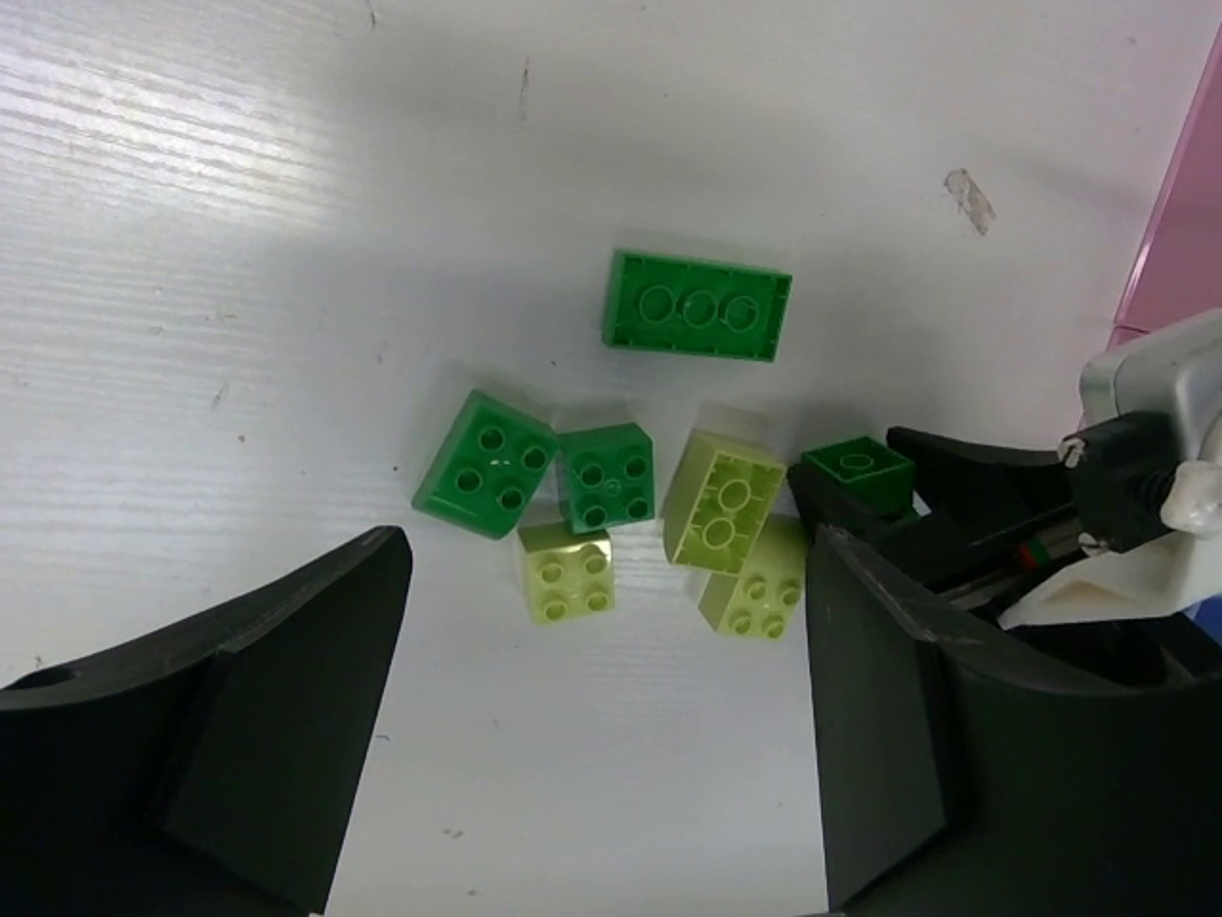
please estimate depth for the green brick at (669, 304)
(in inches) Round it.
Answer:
Somewhere near 10 in.
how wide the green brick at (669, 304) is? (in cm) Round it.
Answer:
About 3 cm.
